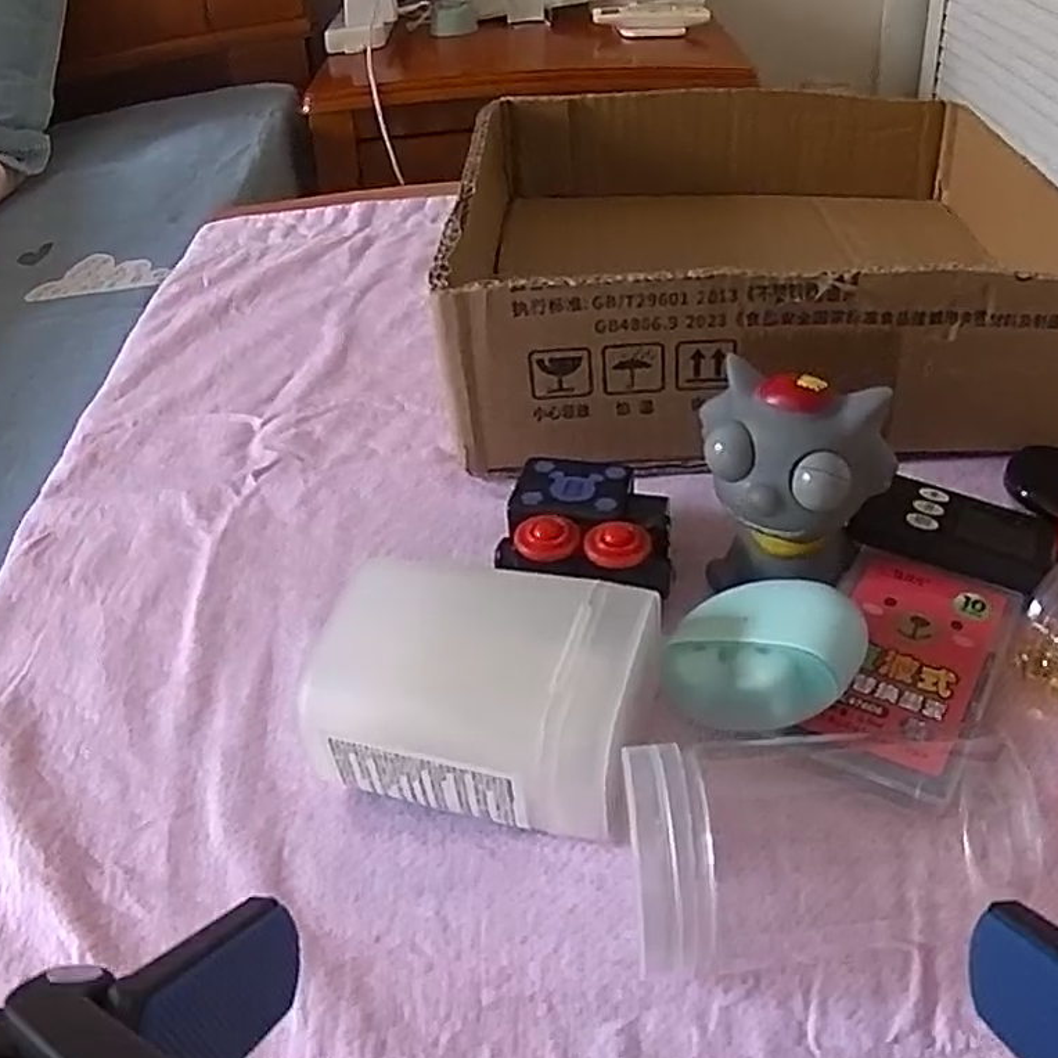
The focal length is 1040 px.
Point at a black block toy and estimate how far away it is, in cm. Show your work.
Pixel: (582, 518)
Opposite edges: (508, 507), (668, 535)
Apparent span = sqrt((668 - 508)^2 + (535 - 507)^2) = 162 px
Physical span: about 4.9 cm
Depth = focal length * physical span / apparent span = 1040 * 4.9 / 162 = 31.5 cm
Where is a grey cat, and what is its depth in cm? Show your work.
Pixel: (798, 456)
Opposite edges: (710, 473), (894, 465)
Apparent span = sqrt((894 - 710)^2 + (473 - 465)^2) = 184 px
Physical span: about 5.2 cm
Depth = focal length * physical span / apparent span = 1040 * 5.2 / 184 = 29.4 cm
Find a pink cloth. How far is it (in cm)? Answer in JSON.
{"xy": [112, 774], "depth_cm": 27.4}
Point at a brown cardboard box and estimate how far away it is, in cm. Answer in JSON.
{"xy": [636, 237], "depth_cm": 47.6}
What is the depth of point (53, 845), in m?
0.25
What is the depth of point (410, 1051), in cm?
21.9
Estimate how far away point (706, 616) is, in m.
0.28
